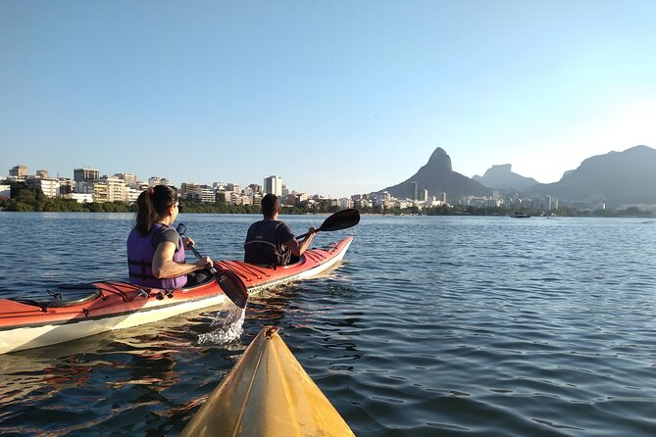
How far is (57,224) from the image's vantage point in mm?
40938

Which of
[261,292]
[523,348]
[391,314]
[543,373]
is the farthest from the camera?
[261,292]

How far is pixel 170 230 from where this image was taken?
6168 millimetres

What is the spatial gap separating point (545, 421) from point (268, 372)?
9.38ft

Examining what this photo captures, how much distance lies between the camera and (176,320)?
7.14 meters

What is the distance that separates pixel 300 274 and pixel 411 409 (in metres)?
7.51

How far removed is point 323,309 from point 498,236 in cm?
3412

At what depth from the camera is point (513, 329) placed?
7289 millimetres

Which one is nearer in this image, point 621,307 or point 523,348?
point 523,348

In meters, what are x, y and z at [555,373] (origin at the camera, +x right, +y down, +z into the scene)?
(2.65, 1.81, 5.27)

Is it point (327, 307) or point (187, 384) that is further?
point (327, 307)

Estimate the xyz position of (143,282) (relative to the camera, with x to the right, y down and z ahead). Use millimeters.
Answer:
(-2821, 983, 6930)

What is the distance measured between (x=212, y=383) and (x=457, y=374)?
106 inches

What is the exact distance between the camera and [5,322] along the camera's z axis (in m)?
5.24

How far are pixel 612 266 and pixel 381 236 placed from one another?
1974 centimetres

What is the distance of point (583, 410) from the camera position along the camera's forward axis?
4285mm

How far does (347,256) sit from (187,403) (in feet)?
49.9

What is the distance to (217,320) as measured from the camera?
730 centimetres

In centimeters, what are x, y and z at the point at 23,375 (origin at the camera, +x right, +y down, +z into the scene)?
(-322, 166, 478)

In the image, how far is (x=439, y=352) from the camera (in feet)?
19.6

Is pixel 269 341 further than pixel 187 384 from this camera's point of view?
No

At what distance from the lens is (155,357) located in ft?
17.8

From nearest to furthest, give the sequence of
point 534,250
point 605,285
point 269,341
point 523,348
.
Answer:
point 269,341
point 523,348
point 605,285
point 534,250
